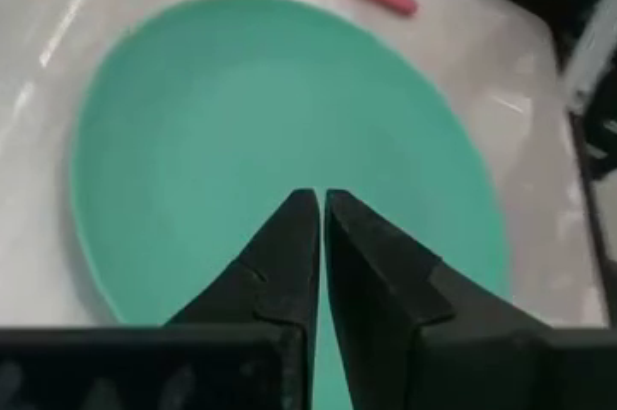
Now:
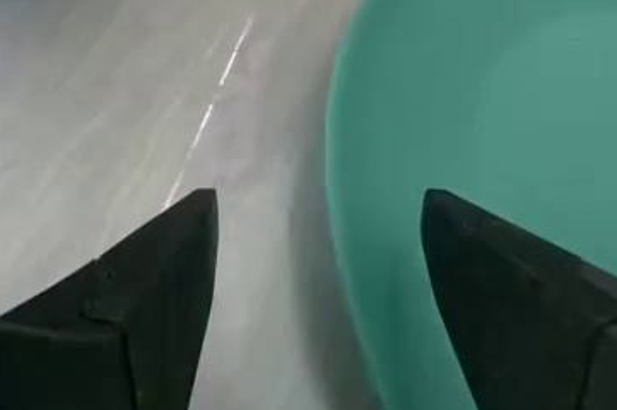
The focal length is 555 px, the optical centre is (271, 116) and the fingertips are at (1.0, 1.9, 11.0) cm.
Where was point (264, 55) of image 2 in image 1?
[57, 75]
